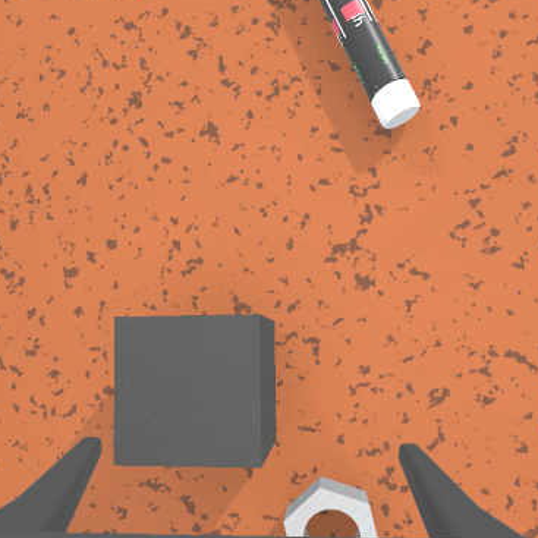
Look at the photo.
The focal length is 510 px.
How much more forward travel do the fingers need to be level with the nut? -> 45 millimetres
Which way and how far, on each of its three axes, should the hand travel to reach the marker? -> right by 39 millimetres, up by 113 millimetres, forward by 118 millimetres
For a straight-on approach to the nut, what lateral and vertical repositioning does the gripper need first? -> right by 26 millimetres, down by 53 millimetres
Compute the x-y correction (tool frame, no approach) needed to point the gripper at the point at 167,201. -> left by 37 millimetres, up by 45 millimetres
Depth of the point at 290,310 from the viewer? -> 209 millimetres
